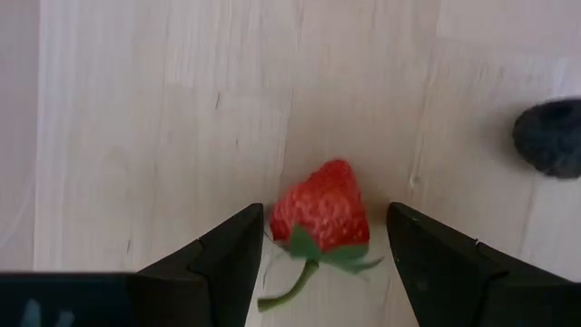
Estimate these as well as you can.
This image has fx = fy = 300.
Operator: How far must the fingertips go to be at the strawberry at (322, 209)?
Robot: About 0.024 metres from the strawberry at (322, 209).
